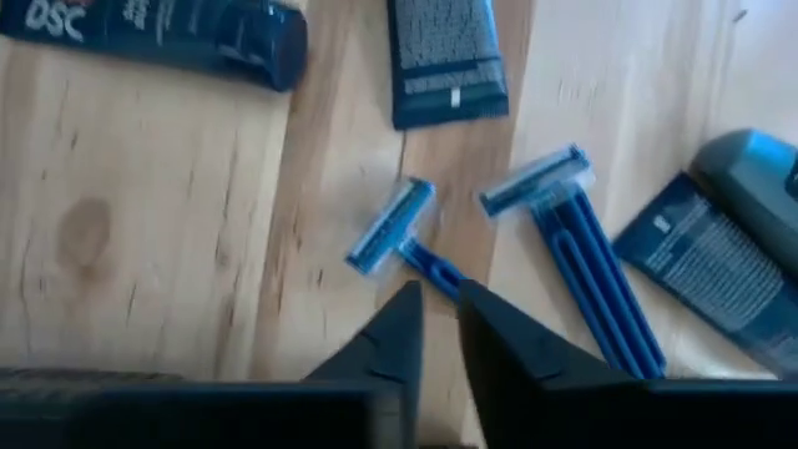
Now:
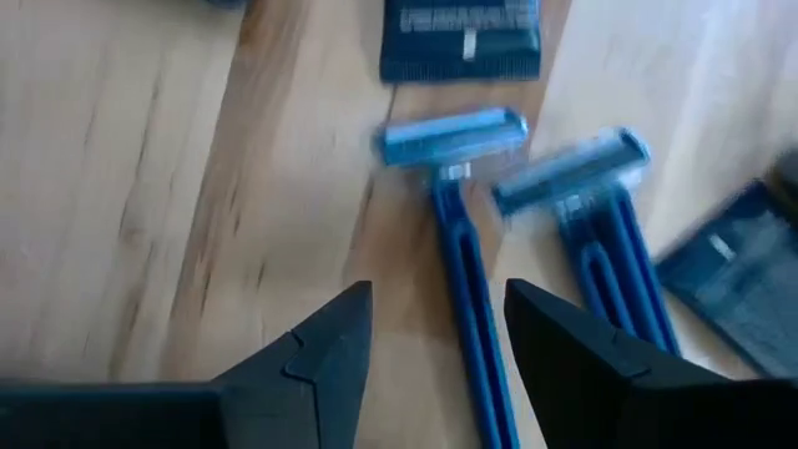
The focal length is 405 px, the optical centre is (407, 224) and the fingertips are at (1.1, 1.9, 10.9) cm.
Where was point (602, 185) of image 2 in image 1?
[562, 186]
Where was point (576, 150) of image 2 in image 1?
[539, 163]
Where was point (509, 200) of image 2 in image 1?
[493, 203]
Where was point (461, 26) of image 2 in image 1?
[448, 86]
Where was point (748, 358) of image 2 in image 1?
[690, 306]
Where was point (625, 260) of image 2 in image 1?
[587, 241]
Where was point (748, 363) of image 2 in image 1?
[692, 310]
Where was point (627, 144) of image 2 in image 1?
[575, 156]
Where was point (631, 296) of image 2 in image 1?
[595, 268]
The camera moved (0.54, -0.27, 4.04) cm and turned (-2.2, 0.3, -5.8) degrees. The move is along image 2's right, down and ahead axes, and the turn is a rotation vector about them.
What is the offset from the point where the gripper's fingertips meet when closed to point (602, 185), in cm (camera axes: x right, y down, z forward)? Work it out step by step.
Same point in image 1: (562, 186)
Lens distortion: small
Corrected for the turn = (562, 186) rotated by (2.2, -0.3, 5.8) degrees = (564, 186)
Shift in x = 564 - 602 = -38 px
Pixels from centre = 564 - 407 = 157 px
Depth = (focal length * move right - pixels from centre * move ahead) / shift = (405 * 0.54 - 157 * 4.04) / (-38) = (218.7 - 634.28) / (-38) = -415.58 / (-38) = 10.9 cm
Right of the camera = (x - centre x) * depth / focal length = (602 - 407) * 10.9 / 405 = 5.2 cm
Down from the camera = (y - centre y) * depth / focal length = (185 - 224) * 10.9 / 405 = -1.0 cm
From the fingertips = (right, down, depth) - fingertips = (5.2, -1.0, 10.9) - (1.1, 1.9, 10.9) = (4.1, -2.9, 0.0) cm
Between the fingers? no
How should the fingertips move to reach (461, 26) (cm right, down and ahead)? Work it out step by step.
Same point in image 1: (448, 86)
Lens distortion: small
Corrected for the turn = (448, 86) rotated by (2.2, -0.3, 5.8) degrees = (461, 73)
Shift in y = 73 - 26 = 47 px
Pixels from centre = 73 - 224 = -151 px
Depth = (focal length * move down - pixels from centre * move ahead) / shift = (405 * (-0.27) - (-151) * 4.04) / 47 = (-109.35 - (-610.04)) / 47 = 500.69 / 47 = 10.7 cm
Right of the camera = (x - centre x) * depth / focal length = (461 - 407) * 10.7 / 405 = 1.4 cm
Down from the camera = (y - centre y) * depth / focal length = (26 - 224) * 10.7 / 405 = -5.2 cm
From the fingertips = (right, down, depth) - fingertips = (1.4, -5.2, 10.7) - (1.1, 1.9, 10.9) = (0.3, -7.1, -0.2) cm
Between the fingers? no
